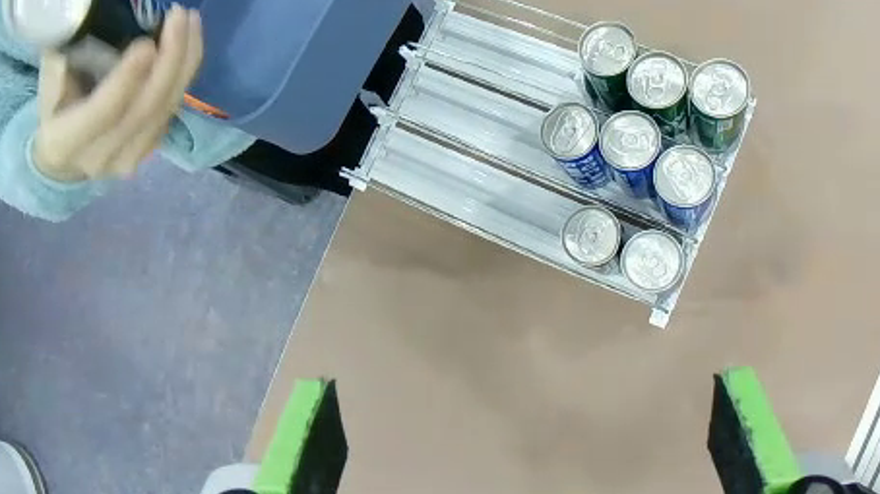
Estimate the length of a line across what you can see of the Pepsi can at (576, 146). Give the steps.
True span: about 4.2 cm
Edges: (549, 153), (597, 141)
Span in pixels = sqrt((597 - 549)^2 + (153 - 141)^2) = 49 px
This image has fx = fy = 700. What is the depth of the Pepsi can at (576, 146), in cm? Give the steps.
Depth = focal length * true span / span in pixels = 700 * 4.2 / 49 = 60.0 cm
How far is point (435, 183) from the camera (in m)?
0.750
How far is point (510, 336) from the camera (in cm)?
70.3
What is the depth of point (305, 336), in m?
0.754
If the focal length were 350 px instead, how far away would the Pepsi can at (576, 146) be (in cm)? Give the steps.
Depth = focal length * true span / span in pixels = 350 * 4.2 / 49 = 30.0 cm
